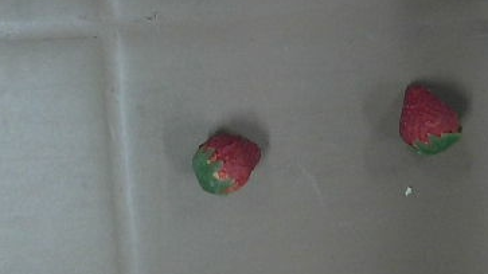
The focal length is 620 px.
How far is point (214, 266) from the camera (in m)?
0.368
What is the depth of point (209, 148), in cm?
33.0
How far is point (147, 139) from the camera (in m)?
0.349
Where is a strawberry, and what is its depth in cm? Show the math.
Position in the image: (430, 128)
Edges: (403, 105), (451, 144)
Span in pixels = √((451 - 403)² + (144 - 105)²) = 62 px
Physical span ≈ 3.2 cm
Distance = focal length × physical span / span in pixels = 620 × 3.2 / 62 = 32.0 cm
